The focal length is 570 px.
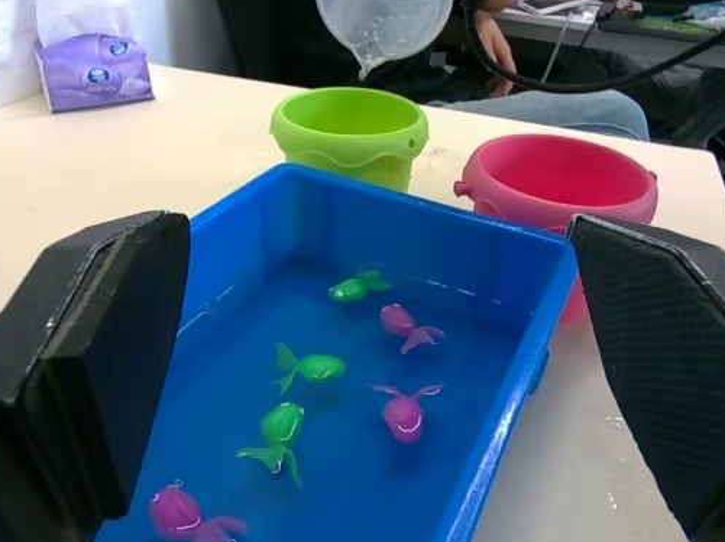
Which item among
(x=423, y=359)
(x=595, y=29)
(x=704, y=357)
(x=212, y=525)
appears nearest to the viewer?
(x=704, y=357)

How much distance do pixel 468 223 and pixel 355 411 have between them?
0.386 ft

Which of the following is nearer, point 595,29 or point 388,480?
point 388,480

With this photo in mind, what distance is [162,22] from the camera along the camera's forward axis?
2.818ft

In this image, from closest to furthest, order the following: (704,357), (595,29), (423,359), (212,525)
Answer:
1. (704,357)
2. (212,525)
3. (423,359)
4. (595,29)

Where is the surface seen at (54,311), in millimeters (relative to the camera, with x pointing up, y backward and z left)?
(-4, -61, 34)

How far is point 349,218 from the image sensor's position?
35.0 cm

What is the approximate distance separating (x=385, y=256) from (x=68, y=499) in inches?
11.52

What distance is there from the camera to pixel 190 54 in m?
0.911

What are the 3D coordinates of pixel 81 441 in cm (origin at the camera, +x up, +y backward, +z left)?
(-1.9, -6.2, 3.1)

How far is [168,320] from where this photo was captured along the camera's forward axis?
8.4 cm

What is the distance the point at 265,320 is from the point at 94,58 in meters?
0.494

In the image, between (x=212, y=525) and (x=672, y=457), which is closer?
(x=672, y=457)

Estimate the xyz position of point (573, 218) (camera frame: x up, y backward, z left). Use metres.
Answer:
(0.009, -0.098, -0.036)

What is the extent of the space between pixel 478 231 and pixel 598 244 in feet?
0.732

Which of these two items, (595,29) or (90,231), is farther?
(595,29)

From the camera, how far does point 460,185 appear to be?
341mm

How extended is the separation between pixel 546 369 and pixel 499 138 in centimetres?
15.4

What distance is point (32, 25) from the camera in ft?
2.253

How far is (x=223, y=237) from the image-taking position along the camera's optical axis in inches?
12.66

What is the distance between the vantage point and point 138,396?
0.236ft

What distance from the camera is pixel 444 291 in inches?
13.27

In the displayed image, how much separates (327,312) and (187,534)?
157 millimetres
